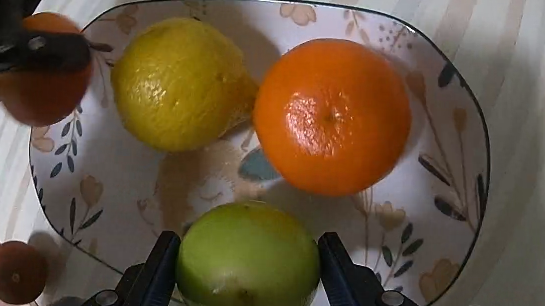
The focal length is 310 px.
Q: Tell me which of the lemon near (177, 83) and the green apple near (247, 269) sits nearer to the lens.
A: The green apple.
